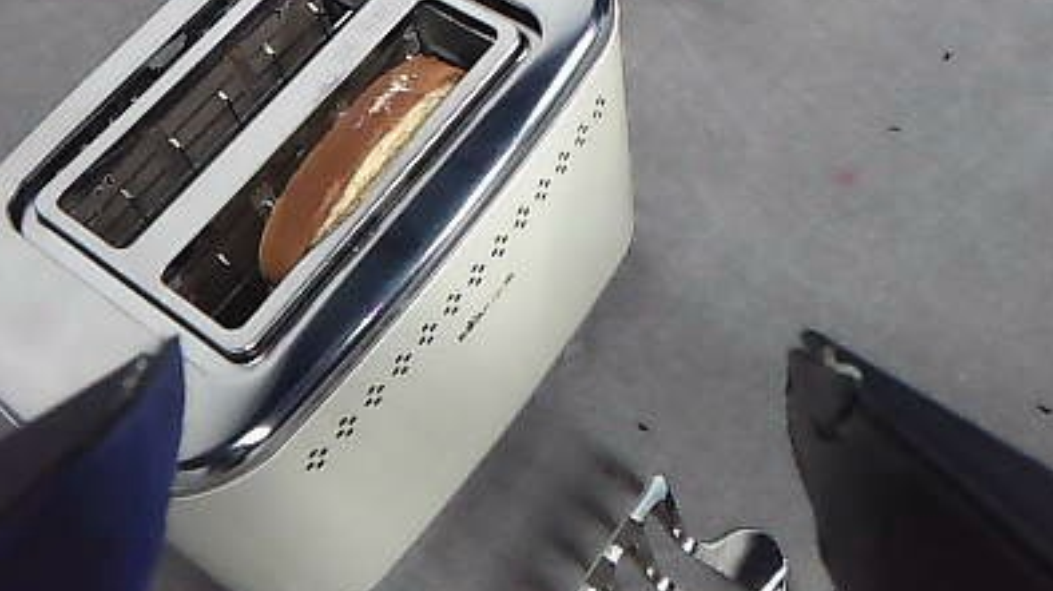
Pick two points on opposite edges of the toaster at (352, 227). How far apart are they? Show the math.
Actual size ≈ 21.5 cm
Edges: (124, 45), (540, 378)
Apparent size = sqrt((540 - 124)^2 + (378 - 45)^2) = 533 px
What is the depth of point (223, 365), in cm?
37.3
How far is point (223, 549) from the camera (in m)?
0.407
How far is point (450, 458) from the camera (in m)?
0.473
